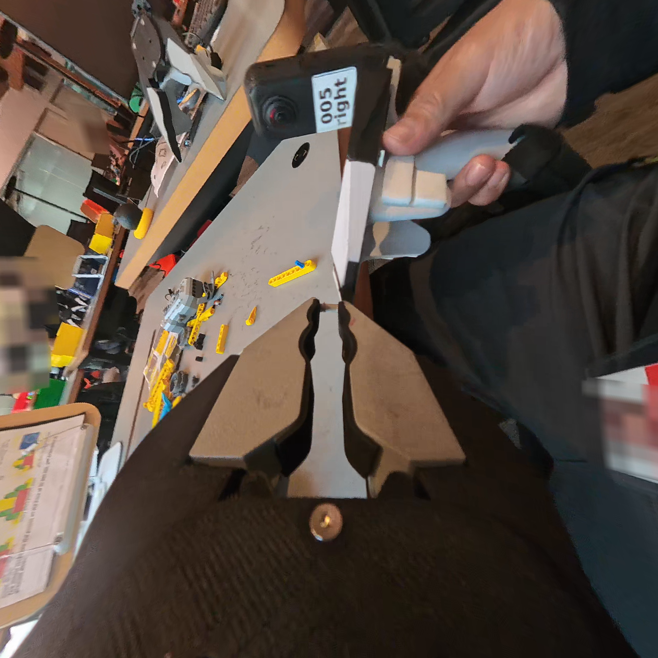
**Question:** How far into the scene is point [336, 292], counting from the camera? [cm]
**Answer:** Looks like 24.6 centimeters.

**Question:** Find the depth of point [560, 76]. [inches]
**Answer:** 6.1 inches or so.

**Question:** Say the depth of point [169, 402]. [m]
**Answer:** About 0.440 meters from the camera.

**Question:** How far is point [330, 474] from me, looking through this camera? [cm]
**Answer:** 19.9 centimeters or so.

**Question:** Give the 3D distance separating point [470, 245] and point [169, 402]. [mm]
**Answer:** Best guess: 475 millimeters.

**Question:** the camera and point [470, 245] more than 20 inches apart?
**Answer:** nope

